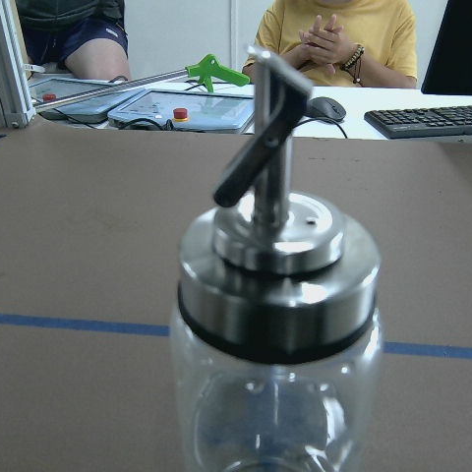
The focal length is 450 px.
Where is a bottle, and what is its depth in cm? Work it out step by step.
Position in the image: (276, 341)
Opposite edges: (180, 260), (380, 260)
Apparent size = 380 - 180 = 200 px
True size ≈ 4.8 cm
Depth = focal length × true size / apparent size = 450 × 4.8 / 200 = 10.8 cm
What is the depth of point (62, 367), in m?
0.29
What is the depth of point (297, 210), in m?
0.11
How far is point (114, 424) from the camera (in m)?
0.26
